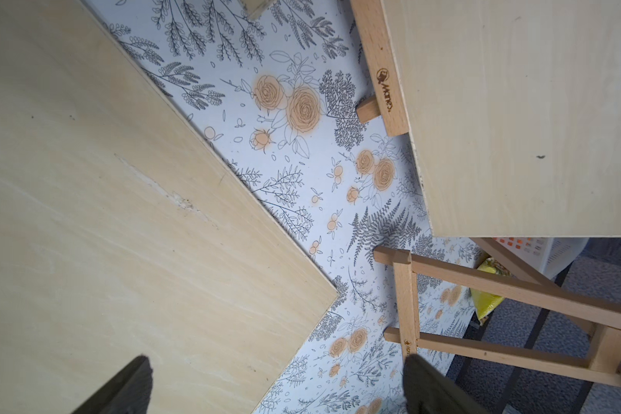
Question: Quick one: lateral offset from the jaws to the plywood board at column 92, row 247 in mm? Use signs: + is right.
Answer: -136

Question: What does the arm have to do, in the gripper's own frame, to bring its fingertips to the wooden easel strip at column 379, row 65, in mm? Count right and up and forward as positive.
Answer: [91, 99, 194]

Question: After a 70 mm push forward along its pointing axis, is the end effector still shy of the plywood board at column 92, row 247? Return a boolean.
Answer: True

